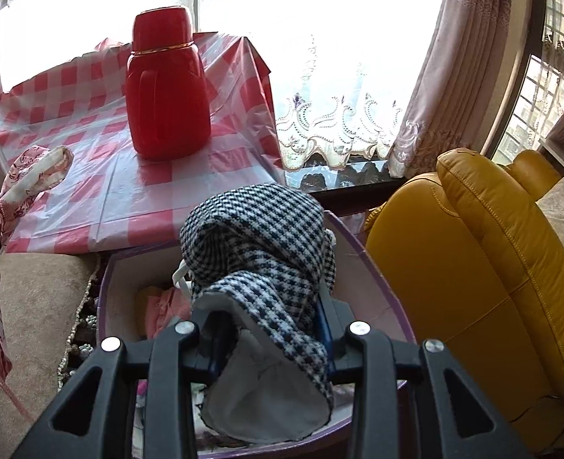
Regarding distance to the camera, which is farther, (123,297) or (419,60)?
(419,60)

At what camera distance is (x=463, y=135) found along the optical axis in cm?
92.4

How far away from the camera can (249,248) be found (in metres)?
0.097

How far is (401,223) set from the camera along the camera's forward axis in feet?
1.826

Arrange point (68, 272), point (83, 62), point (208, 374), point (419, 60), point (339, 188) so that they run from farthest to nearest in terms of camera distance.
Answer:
1. point (339, 188)
2. point (419, 60)
3. point (83, 62)
4. point (68, 272)
5. point (208, 374)

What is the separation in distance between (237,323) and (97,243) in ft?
0.818

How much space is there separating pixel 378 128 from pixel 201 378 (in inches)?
49.41

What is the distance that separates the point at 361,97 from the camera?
0.918 m

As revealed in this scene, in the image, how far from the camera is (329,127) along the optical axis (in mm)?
997

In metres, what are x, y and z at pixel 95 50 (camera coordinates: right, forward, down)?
(-0.540, 0.441, -0.511)

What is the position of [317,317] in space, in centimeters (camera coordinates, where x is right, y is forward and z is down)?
(1.4, 9.2, 3.3)

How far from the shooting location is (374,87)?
890mm

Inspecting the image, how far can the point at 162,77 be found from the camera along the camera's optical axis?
25.0 centimetres

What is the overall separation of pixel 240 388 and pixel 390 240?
58.9 centimetres

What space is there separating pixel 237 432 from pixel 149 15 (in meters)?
0.411

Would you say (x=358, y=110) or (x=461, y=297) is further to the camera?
(x=358, y=110)

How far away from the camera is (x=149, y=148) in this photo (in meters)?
0.318

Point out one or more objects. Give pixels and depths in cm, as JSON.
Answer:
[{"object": "houndstooth pouch", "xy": [262, 248], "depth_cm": 9.9}, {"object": "box", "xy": [373, 289], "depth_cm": 29.1}]
